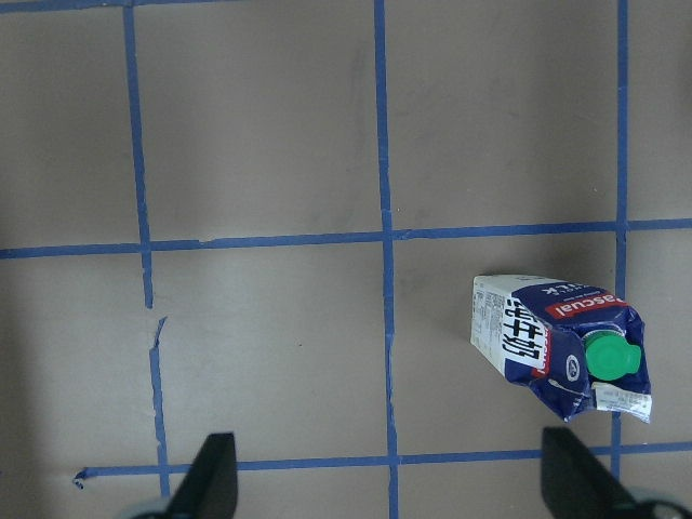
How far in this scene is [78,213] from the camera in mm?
503

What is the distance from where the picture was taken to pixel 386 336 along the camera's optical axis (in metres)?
0.519

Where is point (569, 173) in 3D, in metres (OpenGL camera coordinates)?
(0.218, 0.083, -0.502)

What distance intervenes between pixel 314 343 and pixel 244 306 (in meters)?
0.081

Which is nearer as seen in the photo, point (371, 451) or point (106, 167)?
point (106, 167)

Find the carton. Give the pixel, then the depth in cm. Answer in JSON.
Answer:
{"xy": [558, 342], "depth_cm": 35.1}

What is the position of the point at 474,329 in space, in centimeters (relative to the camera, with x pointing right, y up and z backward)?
(12.4, -7.4, -50.8)

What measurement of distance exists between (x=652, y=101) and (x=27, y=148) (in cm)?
62.3

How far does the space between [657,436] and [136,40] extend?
2.210ft

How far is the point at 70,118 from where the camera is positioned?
1.615ft

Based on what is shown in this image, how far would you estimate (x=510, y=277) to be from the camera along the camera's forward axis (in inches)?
19.19

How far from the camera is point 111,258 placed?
50.8 cm

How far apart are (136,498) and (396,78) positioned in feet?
1.702

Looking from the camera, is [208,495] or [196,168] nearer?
[208,495]

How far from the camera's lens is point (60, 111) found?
49.2cm

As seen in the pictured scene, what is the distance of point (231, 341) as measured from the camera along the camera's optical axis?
0.519 metres

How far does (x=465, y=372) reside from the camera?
1.719 ft
